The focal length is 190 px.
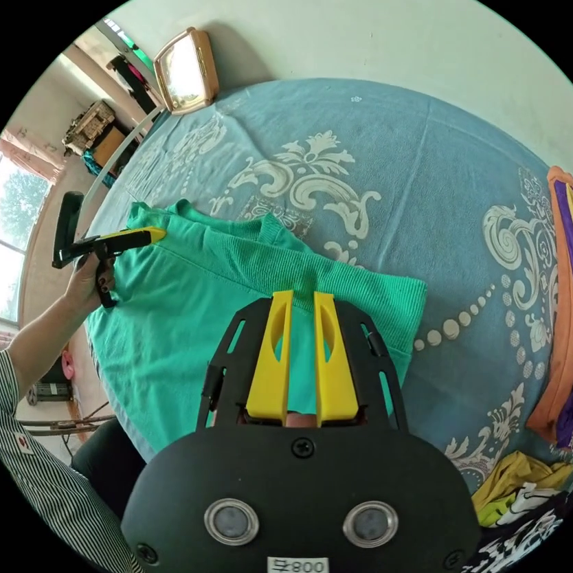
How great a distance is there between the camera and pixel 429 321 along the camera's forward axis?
0.546ft

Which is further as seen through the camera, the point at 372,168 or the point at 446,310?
the point at 372,168

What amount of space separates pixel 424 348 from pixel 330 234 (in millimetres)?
172

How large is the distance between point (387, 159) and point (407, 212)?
0.102 m

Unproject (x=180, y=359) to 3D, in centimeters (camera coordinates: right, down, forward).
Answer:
(-15.9, 10.5, 25.0)

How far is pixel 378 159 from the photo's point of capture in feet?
0.767

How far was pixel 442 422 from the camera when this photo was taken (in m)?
0.128

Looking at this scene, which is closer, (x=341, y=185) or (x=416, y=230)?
(x=416, y=230)

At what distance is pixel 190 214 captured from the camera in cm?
33.1

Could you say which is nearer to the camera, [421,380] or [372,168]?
[421,380]

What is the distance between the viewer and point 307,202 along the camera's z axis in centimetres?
25.6

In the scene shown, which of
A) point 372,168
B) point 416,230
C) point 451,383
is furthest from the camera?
point 372,168

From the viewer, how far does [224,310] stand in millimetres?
247

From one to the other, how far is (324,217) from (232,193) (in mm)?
177

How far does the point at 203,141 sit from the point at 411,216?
0.549m

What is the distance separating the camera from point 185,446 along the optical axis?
0.134 feet

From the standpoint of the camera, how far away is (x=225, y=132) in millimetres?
395

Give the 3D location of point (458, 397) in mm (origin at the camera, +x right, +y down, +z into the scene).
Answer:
(182, 117, 130)

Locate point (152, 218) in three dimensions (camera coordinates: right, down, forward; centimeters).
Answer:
(-29.7, -15.1, 35.9)

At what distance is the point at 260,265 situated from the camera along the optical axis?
220 millimetres

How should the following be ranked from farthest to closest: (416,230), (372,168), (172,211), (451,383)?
(172,211) → (372,168) → (416,230) → (451,383)

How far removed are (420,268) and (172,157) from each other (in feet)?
2.283

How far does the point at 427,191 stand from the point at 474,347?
0.206m
